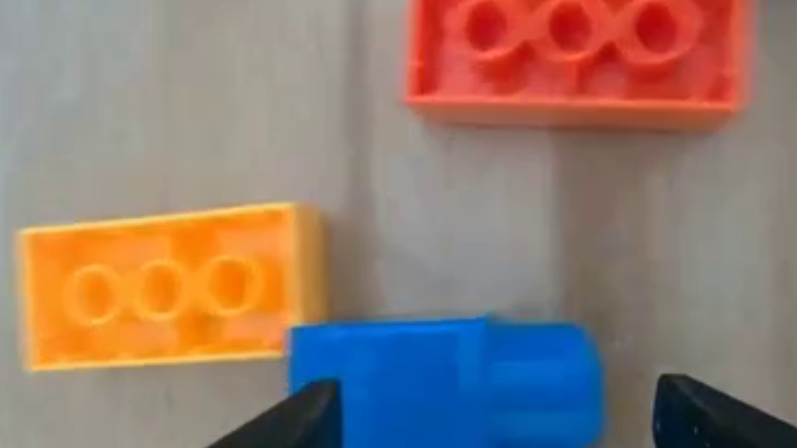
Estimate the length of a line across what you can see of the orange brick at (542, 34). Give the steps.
Actual span ≈ 6.4 cm
Edges: (409, 34), (754, 34)
Apparent span = 754 - 409 = 345 px
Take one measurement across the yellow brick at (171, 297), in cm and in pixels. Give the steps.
Actual span ≈ 3.1 cm
Edges: (167, 216), (176, 363)
Apparent span = √((176 - 167)² + (363 - 216)²) = 147 px
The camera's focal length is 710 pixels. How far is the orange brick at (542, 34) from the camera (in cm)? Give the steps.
Depth = focal length · actual span / apparent span = 710 · 6.4 / 345 = 13.2 cm
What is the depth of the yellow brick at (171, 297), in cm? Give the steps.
Depth = focal length · actual span / apparent span = 710 · 3.1 / 147 = 15.0 cm
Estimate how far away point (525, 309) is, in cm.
16.0
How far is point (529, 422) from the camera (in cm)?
13.1
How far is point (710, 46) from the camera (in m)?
0.131
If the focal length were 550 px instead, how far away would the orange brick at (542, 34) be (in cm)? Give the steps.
Depth = focal length · actual span / apparent span = 550 · 6.4 / 345 = 10.2 cm
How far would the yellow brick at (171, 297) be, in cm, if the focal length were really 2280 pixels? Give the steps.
Depth = focal length · actual span / apparent span = 2280 · 3.1 / 147 = 48.1 cm
